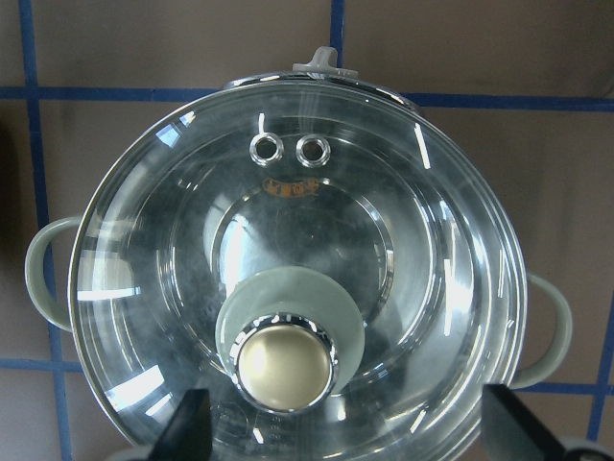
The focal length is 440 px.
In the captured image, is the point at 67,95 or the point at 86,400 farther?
the point at 86,400

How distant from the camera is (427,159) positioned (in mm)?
224

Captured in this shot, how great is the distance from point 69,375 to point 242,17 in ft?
1.123

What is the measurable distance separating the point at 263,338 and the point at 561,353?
0.176 meters

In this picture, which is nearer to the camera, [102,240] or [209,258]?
[102,240]

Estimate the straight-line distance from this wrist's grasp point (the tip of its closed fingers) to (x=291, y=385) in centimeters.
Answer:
2.8

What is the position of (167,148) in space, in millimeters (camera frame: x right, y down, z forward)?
(-74, -40, 225)

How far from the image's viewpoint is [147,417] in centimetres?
25.5

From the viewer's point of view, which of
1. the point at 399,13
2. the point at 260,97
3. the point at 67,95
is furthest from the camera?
the point at 67,95

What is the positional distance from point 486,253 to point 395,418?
115 millimetres

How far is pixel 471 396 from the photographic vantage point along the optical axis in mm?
245

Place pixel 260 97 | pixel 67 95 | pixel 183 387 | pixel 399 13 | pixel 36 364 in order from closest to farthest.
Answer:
pixel 260 97 → pixel 183 387 → pixel 399 13 → pixel 67 95 → pixel 36 364

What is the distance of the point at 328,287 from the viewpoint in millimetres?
203

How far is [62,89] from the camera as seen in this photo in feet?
1.139

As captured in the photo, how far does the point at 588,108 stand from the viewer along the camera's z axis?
335 mm

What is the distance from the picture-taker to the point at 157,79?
0.343 m

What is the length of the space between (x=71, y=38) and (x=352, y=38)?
0.215 m

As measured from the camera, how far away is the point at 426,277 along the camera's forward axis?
276 mm

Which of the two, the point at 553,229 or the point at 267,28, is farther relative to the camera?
the point at 553,229

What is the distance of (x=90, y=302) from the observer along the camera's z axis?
24.0 cm

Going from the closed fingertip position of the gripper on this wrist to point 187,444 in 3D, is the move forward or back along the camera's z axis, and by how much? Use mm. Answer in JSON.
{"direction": "back", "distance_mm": 40}

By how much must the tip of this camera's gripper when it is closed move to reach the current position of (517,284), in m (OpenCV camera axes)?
(0.094, -0.031, 0.066)

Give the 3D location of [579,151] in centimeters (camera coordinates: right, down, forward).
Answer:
(20.7, -5.9, 34.2)

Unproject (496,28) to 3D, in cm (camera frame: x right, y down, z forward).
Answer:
(13.5, -14.7, 32.6)

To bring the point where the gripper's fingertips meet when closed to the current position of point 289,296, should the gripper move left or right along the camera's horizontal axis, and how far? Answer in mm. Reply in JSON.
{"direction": "left", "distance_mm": 21}

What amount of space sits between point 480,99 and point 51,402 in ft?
1.495
